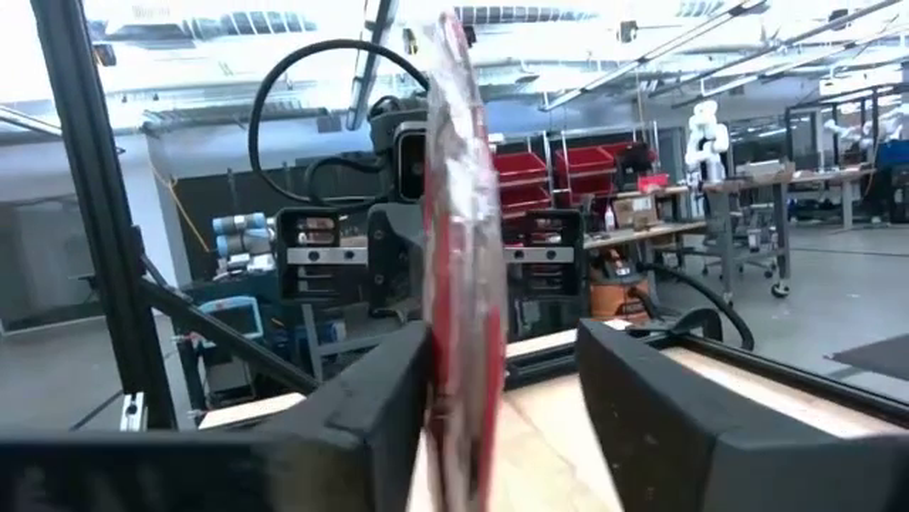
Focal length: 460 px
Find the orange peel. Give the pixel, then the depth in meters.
I'd need a view that shows the orange peel, and this one doesn't.

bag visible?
yes

